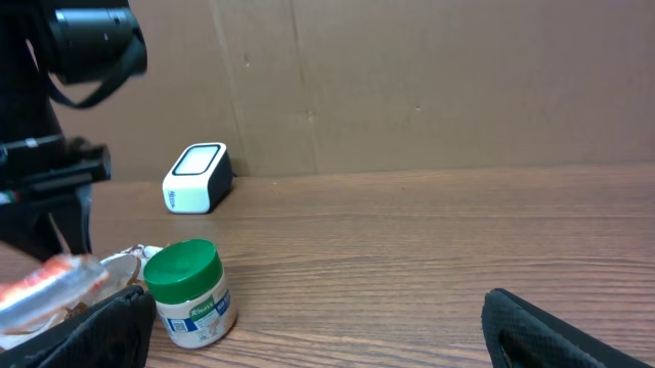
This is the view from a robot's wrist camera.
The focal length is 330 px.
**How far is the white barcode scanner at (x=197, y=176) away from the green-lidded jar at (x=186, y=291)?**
Around 31.5 cm.

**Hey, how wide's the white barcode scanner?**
Around 11.8 cm.

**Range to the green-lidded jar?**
Around 28.5 cm.

